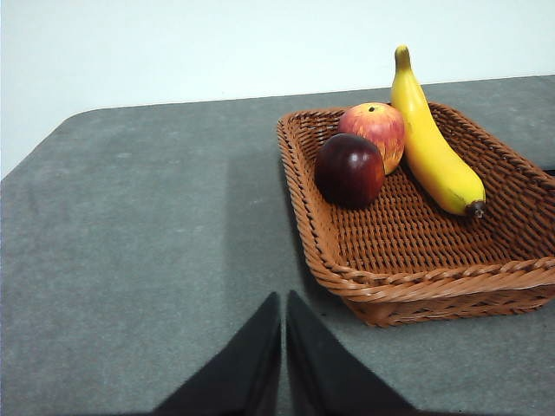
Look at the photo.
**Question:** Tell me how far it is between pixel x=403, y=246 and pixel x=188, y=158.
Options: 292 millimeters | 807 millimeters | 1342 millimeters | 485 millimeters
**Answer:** 292 millimeters

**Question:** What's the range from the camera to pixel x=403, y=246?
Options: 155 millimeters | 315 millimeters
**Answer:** 315 millimeters

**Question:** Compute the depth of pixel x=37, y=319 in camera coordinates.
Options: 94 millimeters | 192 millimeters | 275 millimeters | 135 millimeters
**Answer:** 275 millimeters

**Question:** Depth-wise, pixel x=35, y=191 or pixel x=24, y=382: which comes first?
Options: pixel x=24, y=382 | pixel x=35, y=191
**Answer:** pixel x=24, y=382

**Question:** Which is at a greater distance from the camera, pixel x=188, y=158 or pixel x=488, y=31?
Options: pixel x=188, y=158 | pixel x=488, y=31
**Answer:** pixel x=488, y=31

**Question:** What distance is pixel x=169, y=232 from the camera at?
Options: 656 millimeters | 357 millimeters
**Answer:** 357 millimeters

